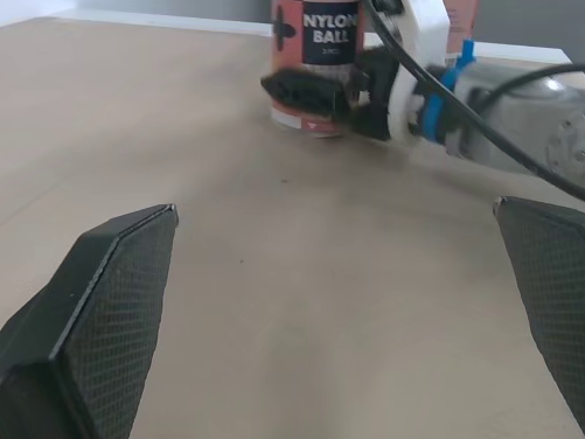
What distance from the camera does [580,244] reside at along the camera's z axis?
0.07 metres

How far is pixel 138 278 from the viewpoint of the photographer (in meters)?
0.08

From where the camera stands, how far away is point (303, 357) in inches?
7.36

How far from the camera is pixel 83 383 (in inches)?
2.42

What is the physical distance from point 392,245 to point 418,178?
0.09m

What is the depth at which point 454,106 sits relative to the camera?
0.25 meters

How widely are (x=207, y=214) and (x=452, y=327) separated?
0.15 m

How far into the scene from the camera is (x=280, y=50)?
0.33 meters

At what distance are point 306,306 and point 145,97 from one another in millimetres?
301

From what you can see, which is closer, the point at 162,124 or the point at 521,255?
the point at 521,255

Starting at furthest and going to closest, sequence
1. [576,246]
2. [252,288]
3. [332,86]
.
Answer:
[332,86] → [252,288] → [576,246]

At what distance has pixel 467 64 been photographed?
0.915 feet

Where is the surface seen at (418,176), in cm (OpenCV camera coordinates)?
(8.9, -3.0, 32.0)

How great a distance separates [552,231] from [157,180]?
0.852ft

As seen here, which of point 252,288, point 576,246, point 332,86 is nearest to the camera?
point 576,246

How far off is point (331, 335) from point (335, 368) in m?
0.02

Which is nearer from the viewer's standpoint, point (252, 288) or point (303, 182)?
point (252, 288)

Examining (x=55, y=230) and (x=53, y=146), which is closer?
(x=55, y=230)

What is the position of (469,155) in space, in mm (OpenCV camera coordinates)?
(109, -39, 277)

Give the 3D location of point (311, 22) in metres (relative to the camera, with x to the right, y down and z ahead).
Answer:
(0.013, -0.133, 0.306)

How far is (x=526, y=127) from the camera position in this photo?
0.25m

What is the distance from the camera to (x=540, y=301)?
0.08 metres
